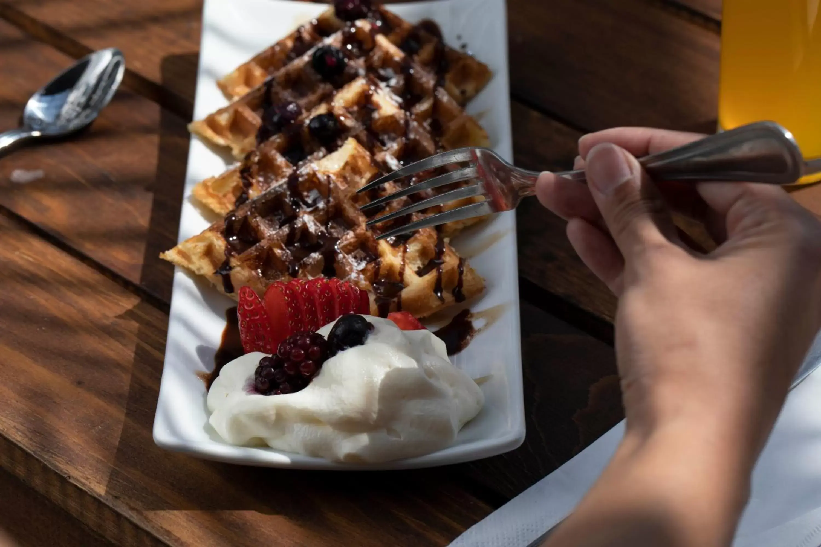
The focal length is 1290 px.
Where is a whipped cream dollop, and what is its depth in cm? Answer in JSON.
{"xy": [353, 402], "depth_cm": 48.9}
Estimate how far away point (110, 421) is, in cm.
53.7
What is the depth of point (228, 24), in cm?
66.7
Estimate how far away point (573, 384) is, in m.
0.556
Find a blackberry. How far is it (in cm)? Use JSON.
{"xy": [291, 364], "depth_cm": 50.2}
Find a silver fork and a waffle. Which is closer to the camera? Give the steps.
Silver fork: pixel (672, 164), depth ≈ 45.2 cm
Waffle: pixel (328, 241), depth ≈ 57.7 cm
Depths: 45.2 < 57.7
Closer: silver fork
